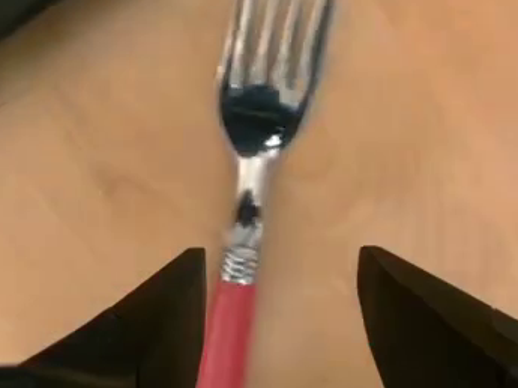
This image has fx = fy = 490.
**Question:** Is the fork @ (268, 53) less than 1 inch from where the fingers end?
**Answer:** nope

